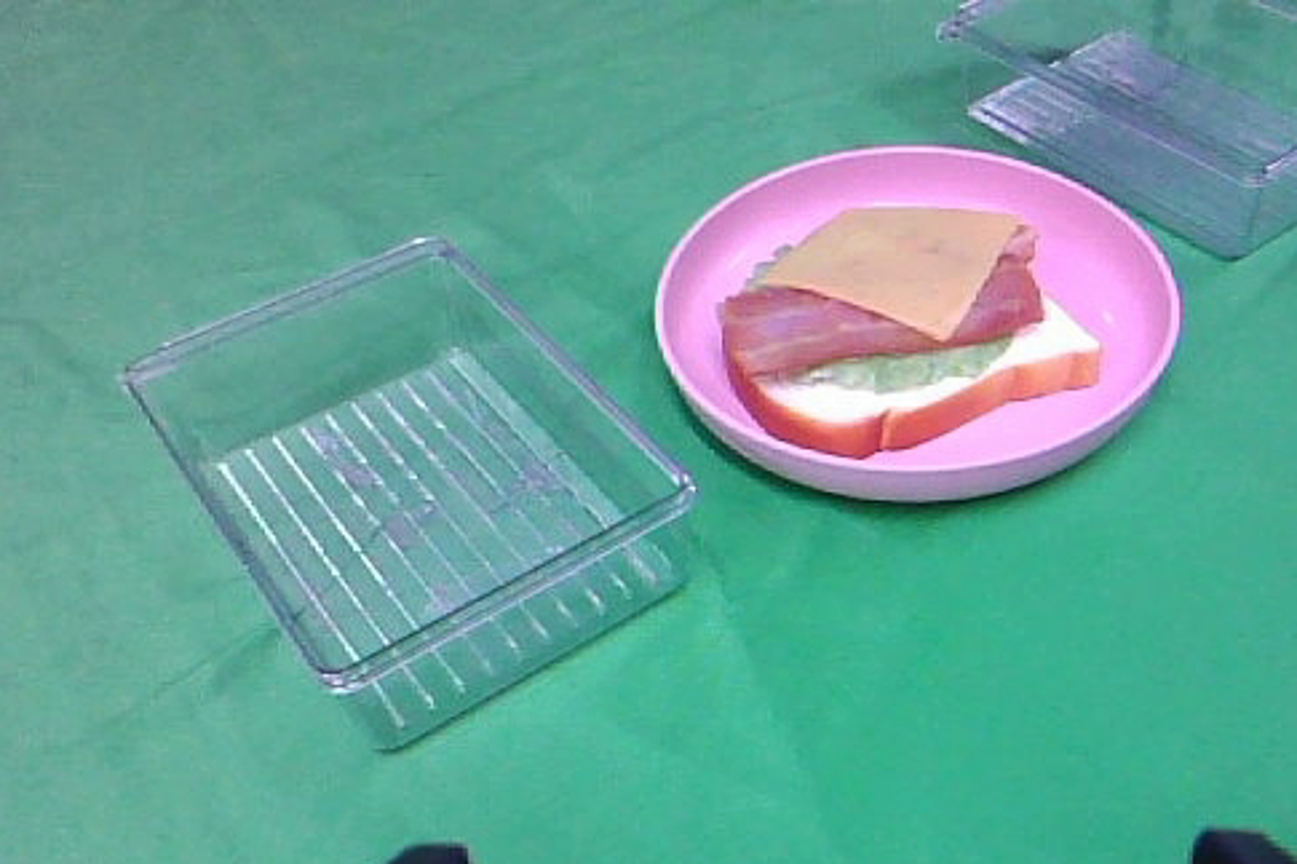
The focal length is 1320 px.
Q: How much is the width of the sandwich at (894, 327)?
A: Best guess: 12.8 centimeters.
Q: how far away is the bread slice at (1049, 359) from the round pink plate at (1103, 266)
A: Somewhere around 7.4 centimeters.
